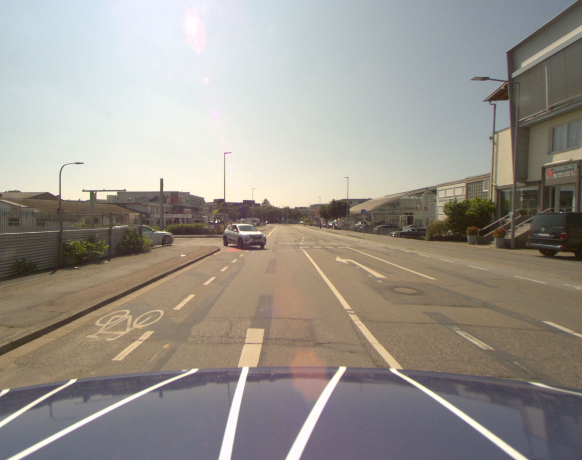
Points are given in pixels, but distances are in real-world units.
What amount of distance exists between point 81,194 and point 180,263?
19.6 ft

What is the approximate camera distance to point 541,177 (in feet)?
69.0

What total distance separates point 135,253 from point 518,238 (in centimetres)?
2170

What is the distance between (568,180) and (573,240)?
7.91 meters

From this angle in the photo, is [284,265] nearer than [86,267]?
No

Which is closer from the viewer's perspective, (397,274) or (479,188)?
(397,274)

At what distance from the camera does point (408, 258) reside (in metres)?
16.1

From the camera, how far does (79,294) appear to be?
5.70m

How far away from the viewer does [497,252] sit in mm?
18465

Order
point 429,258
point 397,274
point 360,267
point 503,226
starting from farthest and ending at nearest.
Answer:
point 503,226 → point 429,258 → point 360,267 → point 397,274

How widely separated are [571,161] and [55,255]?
25.7 metres

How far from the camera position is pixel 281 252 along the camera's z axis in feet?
58.2

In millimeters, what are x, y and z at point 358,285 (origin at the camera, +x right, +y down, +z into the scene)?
(1733, 1516, 8301)

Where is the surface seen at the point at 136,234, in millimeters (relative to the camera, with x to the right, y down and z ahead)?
(-6971, 211, 11899)

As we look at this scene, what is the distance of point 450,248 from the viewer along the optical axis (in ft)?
71.0

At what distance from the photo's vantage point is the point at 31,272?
6437mm

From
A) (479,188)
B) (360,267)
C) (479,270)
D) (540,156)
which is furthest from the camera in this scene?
(479,188)

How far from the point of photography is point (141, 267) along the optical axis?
9.23 metres

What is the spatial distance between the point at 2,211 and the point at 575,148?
57.0 meters

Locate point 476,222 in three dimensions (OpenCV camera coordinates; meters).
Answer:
(14.21, -0.65, 25.36)

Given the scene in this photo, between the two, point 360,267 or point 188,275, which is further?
point 360,267

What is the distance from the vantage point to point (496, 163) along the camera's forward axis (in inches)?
977

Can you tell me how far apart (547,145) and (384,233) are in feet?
53.9
